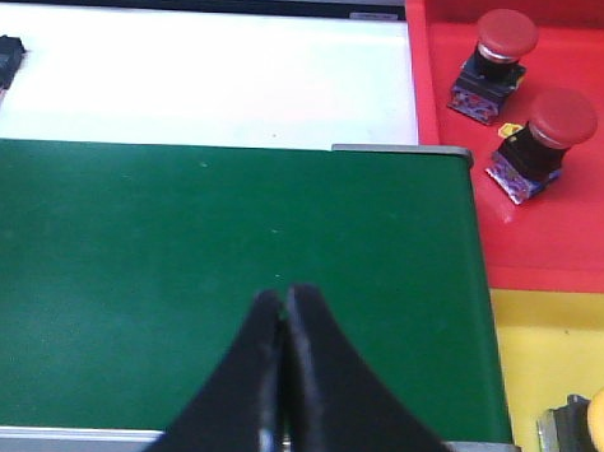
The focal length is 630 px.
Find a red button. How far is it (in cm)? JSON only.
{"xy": [506, 31], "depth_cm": 38.7}
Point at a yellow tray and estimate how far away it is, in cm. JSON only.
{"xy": [566, 343], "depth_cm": 36.2}
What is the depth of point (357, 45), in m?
0.484
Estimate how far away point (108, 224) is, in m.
0.319
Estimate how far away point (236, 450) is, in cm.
6.6
